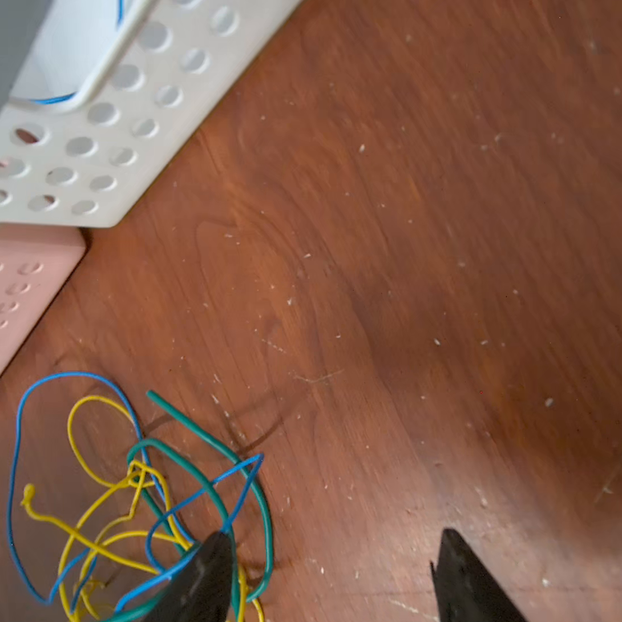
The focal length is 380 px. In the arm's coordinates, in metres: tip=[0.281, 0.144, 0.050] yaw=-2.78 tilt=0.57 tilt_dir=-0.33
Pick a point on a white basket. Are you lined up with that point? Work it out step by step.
White basket: at (64, 162)
Going straight down, the gripper lands at: (391, 482)
Error right in the picture ≈ -0.100 m
Error up in the picture ≈ 0.099 m
Picture right, in the arm's axes = (cos(yaw), sin(yaw)) = (cos(-2.78), sin(-2.78)) = (-0.935, -0.354)
Picture up, in the arm's axes = (-sin(yaw), cos(yaw)) = (0.354, -0.935)
Move = error right × picture right + error up × picture up = -0.100 × (-0.935, -0.354) + 0.099 × (0.354, -0.935) = (0.129, -0.057) m
New position = tip + move = (0.281, 0.144) + (0.129, -0.057) = (0.410, 0.087) m
Length of the move = √(0.129² + (-0.057)²) = 0.141 m
Lined up (within 0.02 m)? 0.141 ≥ 0.02, so no
